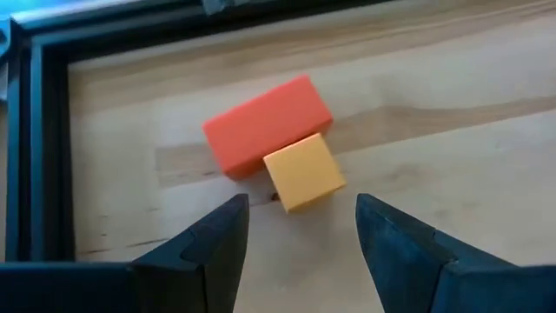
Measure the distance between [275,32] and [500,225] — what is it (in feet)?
0.588

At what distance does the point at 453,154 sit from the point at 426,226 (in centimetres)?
11.1

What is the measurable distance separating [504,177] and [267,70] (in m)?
0.156

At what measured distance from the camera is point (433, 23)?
0.188 metres

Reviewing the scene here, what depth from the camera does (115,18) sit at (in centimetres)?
17.6

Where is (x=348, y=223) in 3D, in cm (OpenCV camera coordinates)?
(3.9, 3.7, 15.9)

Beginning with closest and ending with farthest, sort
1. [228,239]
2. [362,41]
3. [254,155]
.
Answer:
[228,239] < [254,155] < [362,41]

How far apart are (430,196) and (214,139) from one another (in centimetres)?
12.6

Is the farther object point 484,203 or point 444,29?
point 444,29

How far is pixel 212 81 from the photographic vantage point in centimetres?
18.1

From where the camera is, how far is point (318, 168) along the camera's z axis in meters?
0.136

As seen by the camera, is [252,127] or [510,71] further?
[510,71]

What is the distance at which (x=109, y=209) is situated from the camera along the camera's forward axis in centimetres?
16.4

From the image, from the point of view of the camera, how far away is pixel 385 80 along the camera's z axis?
0.587 feet

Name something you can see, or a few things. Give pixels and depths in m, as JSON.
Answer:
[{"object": "black frame rail", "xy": [36, 149], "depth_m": 0.155}, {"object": "small orange cube", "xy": [303, 172], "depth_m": 0.136}, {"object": "red bar", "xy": [267, 124], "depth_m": 0.142}]

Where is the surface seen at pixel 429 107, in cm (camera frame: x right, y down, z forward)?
(9.3, -3.2, 17.4)

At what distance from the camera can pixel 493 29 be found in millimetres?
185

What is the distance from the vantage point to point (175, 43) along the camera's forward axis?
0.187 m
